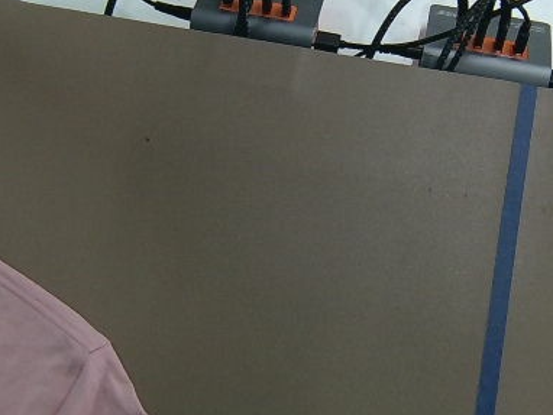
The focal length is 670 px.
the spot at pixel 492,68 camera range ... 486 mm
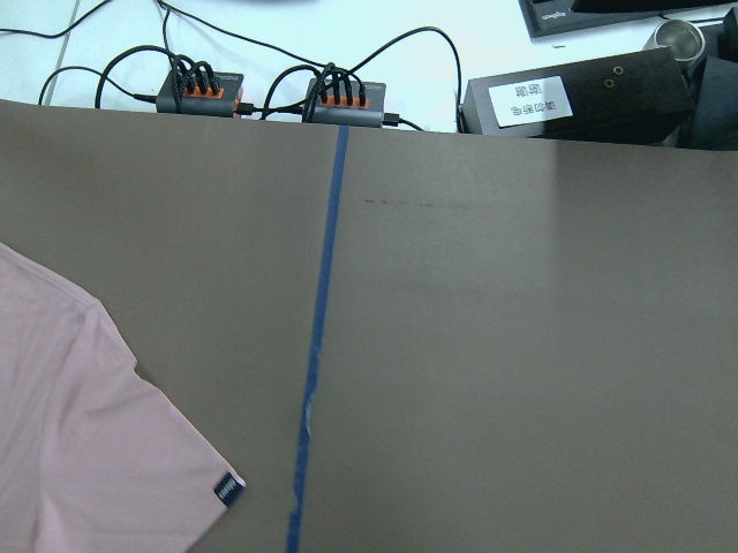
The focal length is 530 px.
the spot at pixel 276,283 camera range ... 489 mm
